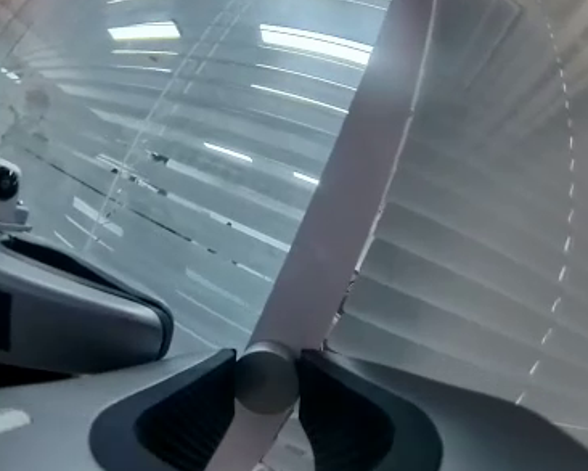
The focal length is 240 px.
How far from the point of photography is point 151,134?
0.18 metres

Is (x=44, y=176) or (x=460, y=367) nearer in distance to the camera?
(x=460, y=367)

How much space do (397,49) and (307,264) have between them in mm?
137

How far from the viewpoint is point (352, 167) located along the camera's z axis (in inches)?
4.55

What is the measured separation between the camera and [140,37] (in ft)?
0.67

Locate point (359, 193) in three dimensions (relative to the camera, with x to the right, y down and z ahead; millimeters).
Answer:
(32, -20, 115)

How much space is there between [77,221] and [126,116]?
11.2 cm

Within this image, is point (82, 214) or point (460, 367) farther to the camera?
point (82, 214)

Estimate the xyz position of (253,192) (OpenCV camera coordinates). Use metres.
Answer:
(-0.028, -0.030, 0.165)

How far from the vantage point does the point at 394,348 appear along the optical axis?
0.13m

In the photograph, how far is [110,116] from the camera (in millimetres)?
190

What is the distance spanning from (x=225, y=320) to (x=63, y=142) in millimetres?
273

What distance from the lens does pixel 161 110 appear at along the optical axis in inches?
7.23

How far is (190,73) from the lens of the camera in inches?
7.34

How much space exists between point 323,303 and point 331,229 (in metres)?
0.03

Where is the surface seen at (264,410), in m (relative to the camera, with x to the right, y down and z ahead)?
(-0.012, 0.080, 0.096)

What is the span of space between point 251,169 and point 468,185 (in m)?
0.15

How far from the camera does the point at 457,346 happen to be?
130 mm

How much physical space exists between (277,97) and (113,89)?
189 mm

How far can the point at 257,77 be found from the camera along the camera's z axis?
178 millimetres

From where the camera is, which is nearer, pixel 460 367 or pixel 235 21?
pixel 460 367
